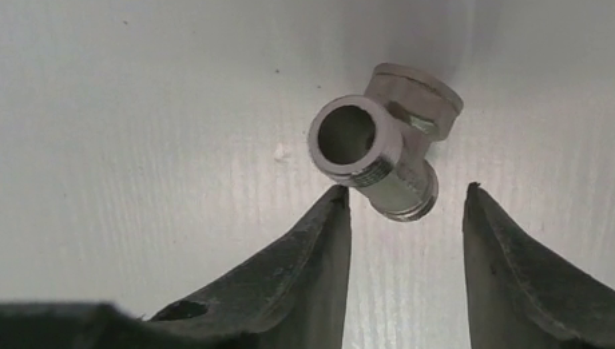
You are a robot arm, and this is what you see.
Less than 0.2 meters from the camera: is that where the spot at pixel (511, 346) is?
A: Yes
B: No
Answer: A
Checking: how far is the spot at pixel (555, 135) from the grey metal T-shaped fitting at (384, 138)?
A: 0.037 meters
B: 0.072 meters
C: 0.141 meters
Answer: B
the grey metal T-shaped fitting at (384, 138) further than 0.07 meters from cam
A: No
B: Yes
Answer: B
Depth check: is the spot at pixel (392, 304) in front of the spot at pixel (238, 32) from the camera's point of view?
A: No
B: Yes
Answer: A
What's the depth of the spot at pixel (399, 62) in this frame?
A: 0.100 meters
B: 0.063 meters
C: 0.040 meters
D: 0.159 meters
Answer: D
